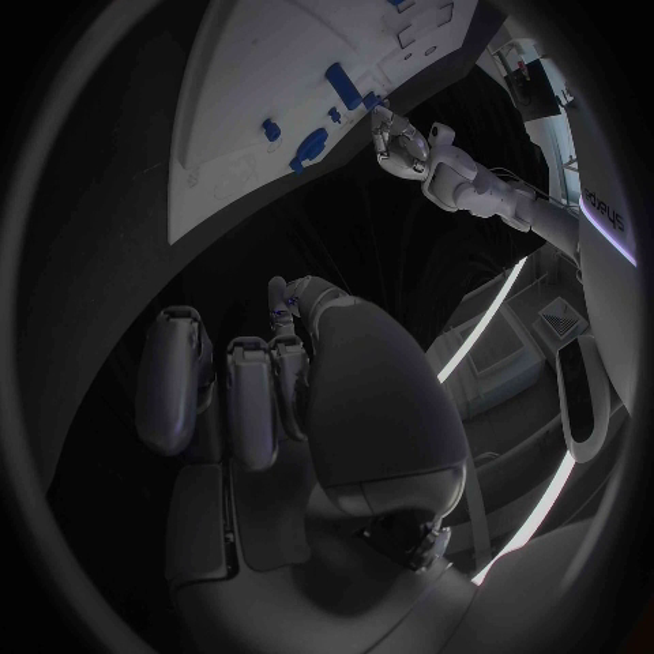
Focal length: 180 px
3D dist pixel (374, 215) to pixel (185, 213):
32.9 inches
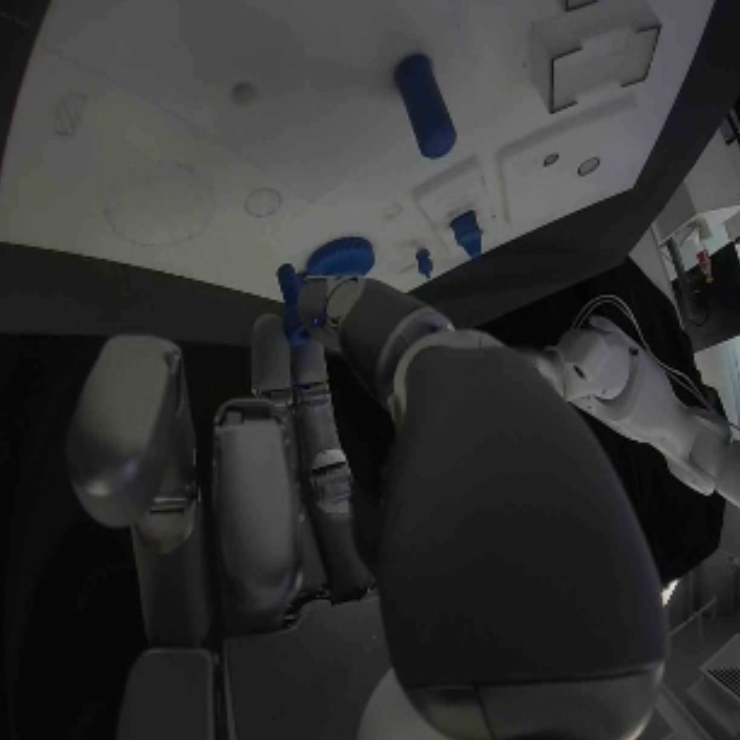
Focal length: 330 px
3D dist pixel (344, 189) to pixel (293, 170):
1.8 inches
